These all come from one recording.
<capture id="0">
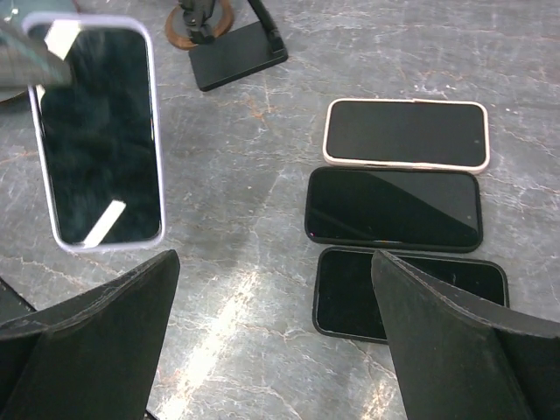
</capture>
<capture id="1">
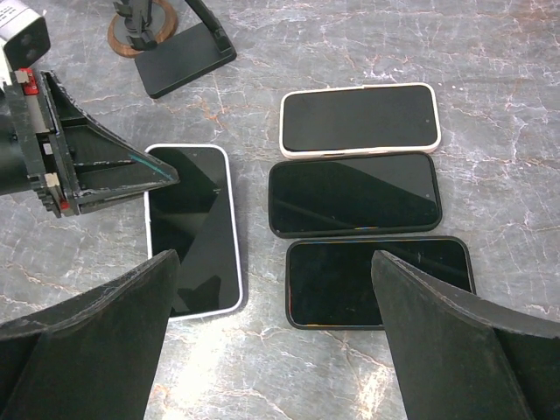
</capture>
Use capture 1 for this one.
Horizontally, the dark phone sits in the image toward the right.
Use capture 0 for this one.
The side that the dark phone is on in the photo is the right.
